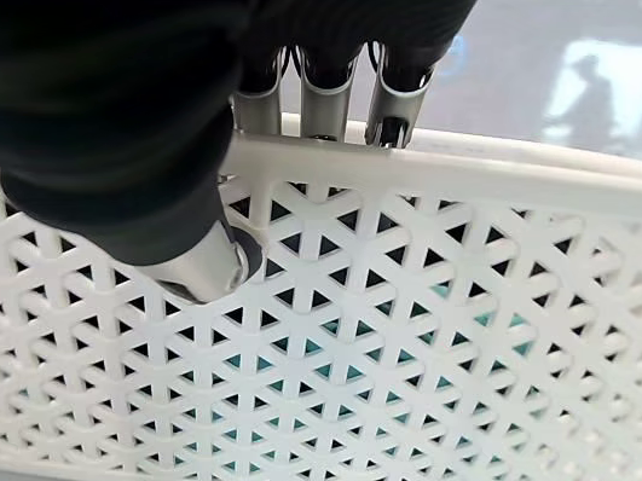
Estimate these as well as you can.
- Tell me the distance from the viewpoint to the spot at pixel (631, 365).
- Approximately 5.3 in.
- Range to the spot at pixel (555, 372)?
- Approximately 5.4 in.
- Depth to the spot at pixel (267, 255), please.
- Approximately 5.3 in.
